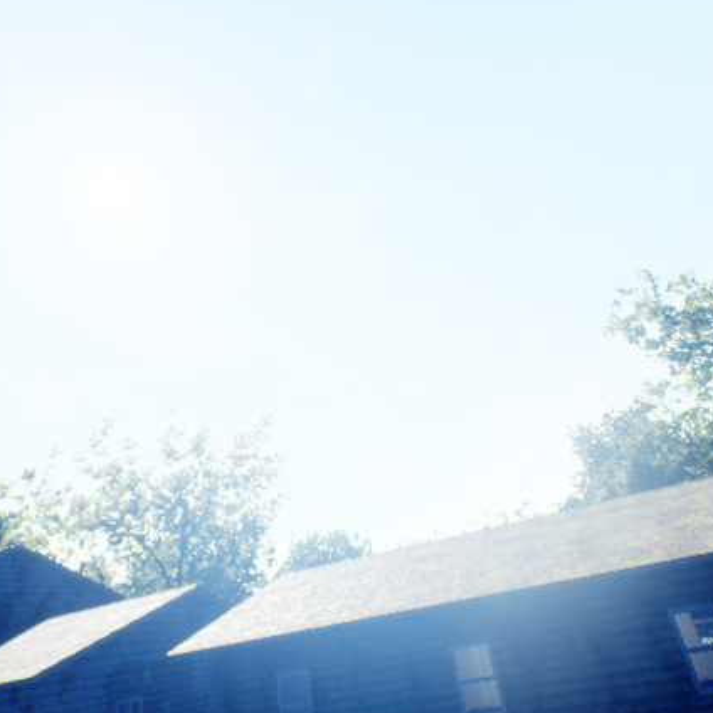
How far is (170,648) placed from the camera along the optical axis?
1864 cm

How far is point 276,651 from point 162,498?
30149mm

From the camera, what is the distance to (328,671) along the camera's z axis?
14.3m

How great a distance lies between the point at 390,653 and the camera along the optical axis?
13.8 meters

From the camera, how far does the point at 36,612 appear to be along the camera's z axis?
24.9 meters

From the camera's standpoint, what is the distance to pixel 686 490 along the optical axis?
1585cm

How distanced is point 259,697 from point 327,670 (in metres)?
2.20

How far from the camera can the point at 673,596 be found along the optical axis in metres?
11.8

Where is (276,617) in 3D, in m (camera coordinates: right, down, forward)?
(-2.27, 7.48, 15.37)

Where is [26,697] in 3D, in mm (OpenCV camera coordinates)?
(-9226, 9530, 15081)

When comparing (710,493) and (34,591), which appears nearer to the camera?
(710,493)

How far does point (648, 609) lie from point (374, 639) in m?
6.64

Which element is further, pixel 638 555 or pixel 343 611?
pixel 343 611

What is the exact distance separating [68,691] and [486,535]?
1304 centimetres

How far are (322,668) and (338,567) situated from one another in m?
5.28

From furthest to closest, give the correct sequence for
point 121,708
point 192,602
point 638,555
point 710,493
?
point 121,708 > point 192,602 > point 710,493 > point 638,555

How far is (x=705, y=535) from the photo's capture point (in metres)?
11.7

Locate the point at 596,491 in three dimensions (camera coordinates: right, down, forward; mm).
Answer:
(35370, 20065, 79293)

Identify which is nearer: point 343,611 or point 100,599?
point 343,611

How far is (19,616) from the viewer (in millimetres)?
24199

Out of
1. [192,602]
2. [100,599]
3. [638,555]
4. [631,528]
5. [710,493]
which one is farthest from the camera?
[100,599]

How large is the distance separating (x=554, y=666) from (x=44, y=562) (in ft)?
78.6

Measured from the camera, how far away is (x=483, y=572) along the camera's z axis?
13.8m
